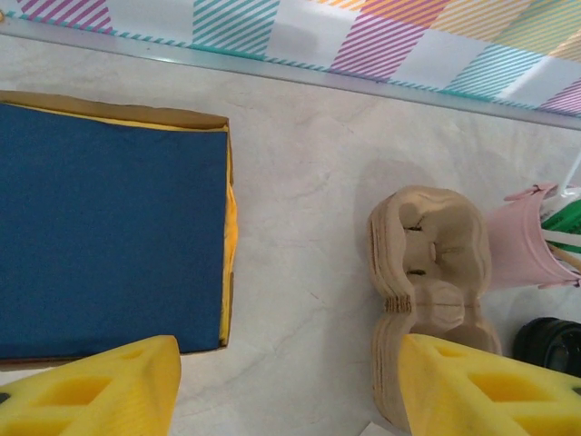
Query: Is it left or right that the straw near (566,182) needs to move in order to be horizontally centred in the image?
Result: left
Query: Which of the blue cloth near (113,209) and the brown pulp cup carrier is the closer one to the gripper's fingertips?
Result: blue cloth
